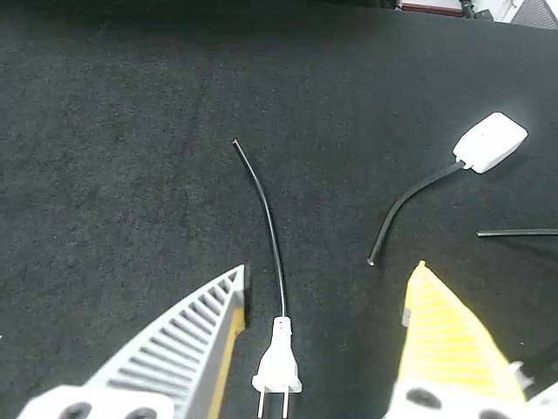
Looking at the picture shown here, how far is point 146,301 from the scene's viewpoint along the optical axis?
22.7 centimetres

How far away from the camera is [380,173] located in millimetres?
283

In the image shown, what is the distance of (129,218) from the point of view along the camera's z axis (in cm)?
25.2

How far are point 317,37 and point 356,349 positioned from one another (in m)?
0.263

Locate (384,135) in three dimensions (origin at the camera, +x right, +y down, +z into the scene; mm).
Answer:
(87, -53, 300)

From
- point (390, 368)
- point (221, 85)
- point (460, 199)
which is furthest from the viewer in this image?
point (221, 85)

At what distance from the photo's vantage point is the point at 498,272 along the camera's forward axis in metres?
0.250

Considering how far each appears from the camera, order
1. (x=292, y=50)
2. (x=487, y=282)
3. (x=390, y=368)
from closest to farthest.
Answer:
(x=390, y=368)
(x=487, y=282)
(x=292, y=50)

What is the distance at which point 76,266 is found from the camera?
0.234m

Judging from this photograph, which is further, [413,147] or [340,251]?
[413,147]

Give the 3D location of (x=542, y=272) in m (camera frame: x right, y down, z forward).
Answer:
(0.174, 0.042, 0.252)

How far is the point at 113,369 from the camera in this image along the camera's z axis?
8.4 cm

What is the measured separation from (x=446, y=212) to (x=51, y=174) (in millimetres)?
266

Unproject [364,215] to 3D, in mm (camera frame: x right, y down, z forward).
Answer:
(63, 6, 265)

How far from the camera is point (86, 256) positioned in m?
0.238

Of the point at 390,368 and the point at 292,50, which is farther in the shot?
the point at 292,50

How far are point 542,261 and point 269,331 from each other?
182 mm

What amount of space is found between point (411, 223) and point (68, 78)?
27.5cm

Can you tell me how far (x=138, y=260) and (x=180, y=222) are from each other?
3.4 cm

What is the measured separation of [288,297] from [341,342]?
39 mm

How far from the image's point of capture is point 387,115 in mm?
310

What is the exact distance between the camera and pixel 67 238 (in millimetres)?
242

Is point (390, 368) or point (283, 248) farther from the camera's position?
point (283, 248)
